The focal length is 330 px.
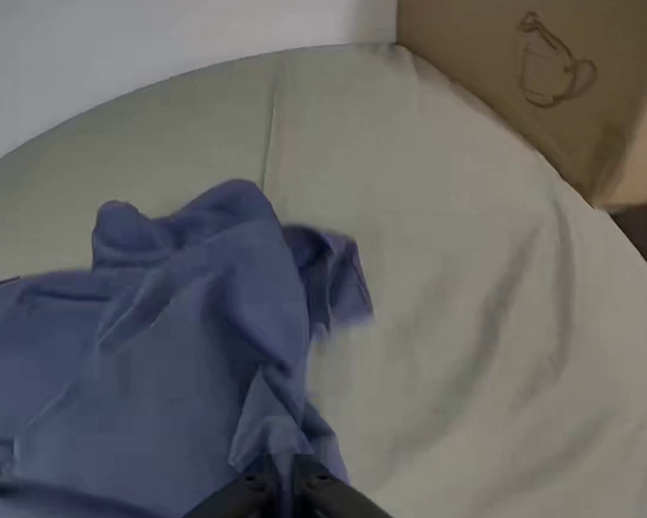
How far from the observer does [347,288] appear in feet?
0.735

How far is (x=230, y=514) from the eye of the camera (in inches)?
2.39

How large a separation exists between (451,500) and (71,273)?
0.327m

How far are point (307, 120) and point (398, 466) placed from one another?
376mm

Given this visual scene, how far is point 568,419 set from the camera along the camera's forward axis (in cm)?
16.9

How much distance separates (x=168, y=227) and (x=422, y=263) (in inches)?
7.94

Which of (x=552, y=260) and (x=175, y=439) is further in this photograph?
(x=552, y=260)

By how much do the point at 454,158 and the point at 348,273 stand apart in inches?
8.20

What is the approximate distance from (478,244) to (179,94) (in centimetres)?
52.2

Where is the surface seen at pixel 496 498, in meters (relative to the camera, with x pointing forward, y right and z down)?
(0.143, 0.107, 0.130)

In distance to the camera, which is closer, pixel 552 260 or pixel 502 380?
pixel 502 380

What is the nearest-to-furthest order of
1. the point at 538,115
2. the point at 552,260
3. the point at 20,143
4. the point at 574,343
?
the point at 574,343, the point at 552,260, the point at 538,115, the point at 20,143

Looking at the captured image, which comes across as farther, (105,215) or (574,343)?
(105,215)

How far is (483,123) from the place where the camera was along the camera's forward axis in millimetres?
405

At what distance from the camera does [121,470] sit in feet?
0.438

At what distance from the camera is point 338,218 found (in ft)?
0.918

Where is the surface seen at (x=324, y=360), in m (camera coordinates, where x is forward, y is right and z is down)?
(0.201, 0.001, 0.063)

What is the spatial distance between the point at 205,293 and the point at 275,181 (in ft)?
0.503

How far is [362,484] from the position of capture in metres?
0.153

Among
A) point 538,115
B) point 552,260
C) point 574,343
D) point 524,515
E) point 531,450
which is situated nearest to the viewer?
point 524,515

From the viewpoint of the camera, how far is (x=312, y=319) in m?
0.210

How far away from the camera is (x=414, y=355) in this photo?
0.202 m

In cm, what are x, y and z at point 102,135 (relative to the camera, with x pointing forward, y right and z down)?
(44.7, -34.7, -22.0)
